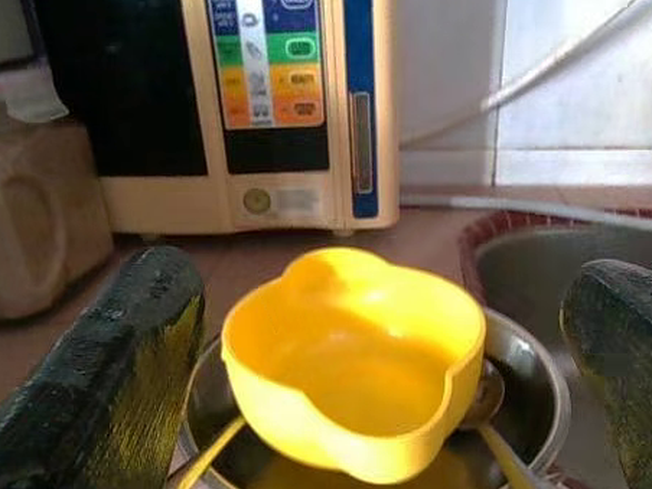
Depth of the point at (313, 293) from the viewer (centimetres)? Just the number. 28.8
Distance of the point at (55, 478) from the lens (centimetres)? Just the number. 5.7
Is distance camera to the point at (504, 326) smaller than 20 cm? Reply YES or NO. NO.
Please tell me whether the point at (514, 168) or the point at (107, 355) is farther from the camera. point at (514, 168)
Is the point at (463, 54) nearer to the camera than the point at (380, 198), or the other way round? point at (380, 198)
